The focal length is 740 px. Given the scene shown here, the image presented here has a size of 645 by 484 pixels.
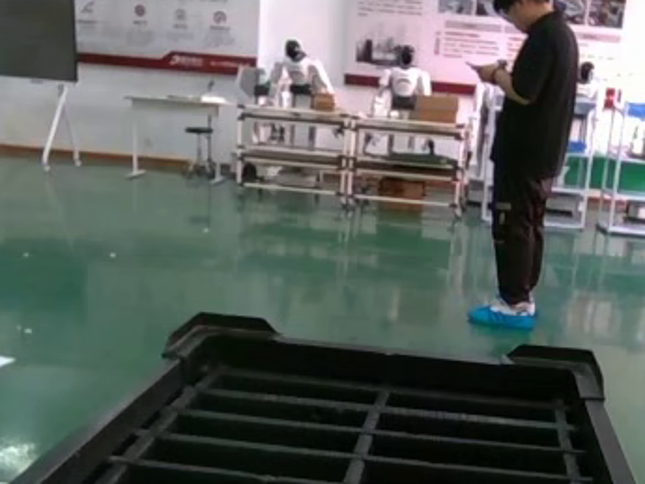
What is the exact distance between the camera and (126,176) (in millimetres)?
6904

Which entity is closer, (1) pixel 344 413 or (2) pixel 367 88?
(1) pixel 344 413

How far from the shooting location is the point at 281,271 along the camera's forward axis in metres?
4.323

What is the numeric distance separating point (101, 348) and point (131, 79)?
4.523m

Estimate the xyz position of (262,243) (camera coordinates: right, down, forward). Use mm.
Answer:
(-382, 21, 4954)

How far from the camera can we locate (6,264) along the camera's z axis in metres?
4.146

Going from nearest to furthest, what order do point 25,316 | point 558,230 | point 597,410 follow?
point 597,410 → point 25,316 → point 558,230

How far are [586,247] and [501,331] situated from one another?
7.805 ft

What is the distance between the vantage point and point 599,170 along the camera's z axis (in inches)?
234.96

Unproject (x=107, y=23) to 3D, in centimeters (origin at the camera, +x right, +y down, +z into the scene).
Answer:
(-185.5, -189.7, 694.3)

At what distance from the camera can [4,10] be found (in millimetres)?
6852

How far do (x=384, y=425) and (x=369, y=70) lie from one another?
6364mm

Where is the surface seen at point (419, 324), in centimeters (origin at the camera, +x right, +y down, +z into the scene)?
(47.6, 40.2, 354.3)

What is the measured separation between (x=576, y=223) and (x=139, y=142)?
4.018 metres

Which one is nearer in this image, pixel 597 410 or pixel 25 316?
pixel 597 410

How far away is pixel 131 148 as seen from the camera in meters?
7.192

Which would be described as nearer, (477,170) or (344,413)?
(344,413)

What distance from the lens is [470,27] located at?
6419mm

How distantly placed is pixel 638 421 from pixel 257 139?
4.562m

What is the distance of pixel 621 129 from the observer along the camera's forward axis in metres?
5.888

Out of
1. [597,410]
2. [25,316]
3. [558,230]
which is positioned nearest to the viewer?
[597,410]

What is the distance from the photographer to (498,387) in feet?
1.923

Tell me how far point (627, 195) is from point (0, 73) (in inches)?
216.44
